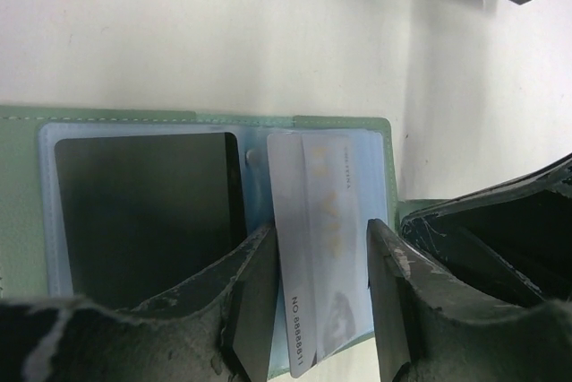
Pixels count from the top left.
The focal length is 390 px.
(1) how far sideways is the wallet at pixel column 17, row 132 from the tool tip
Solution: Around 8.7 cm to the left.
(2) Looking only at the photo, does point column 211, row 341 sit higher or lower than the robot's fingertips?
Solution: In the photo, point column 211, row 341 appears lower than the robot's fingertips.
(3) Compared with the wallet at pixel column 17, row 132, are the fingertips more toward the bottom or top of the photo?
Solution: The fingertips are closer to the bottom edge than the wallet at pixel column 17, row 132.
